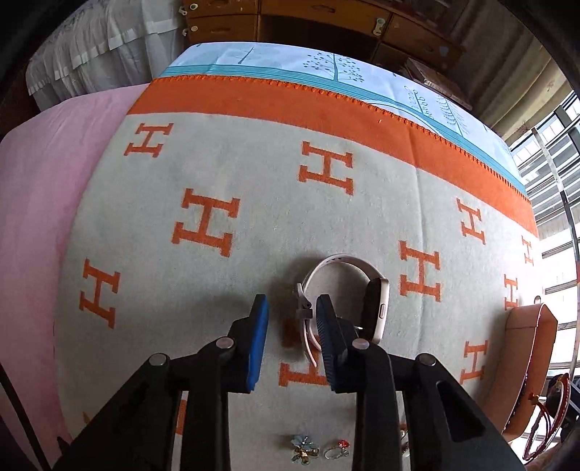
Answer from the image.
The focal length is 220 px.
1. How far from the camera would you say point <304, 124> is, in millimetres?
187 mm
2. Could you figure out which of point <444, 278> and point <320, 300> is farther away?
Point <444, 278>
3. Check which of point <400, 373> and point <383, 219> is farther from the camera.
Point <383, 219>
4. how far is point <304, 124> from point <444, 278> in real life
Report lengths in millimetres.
190 mm
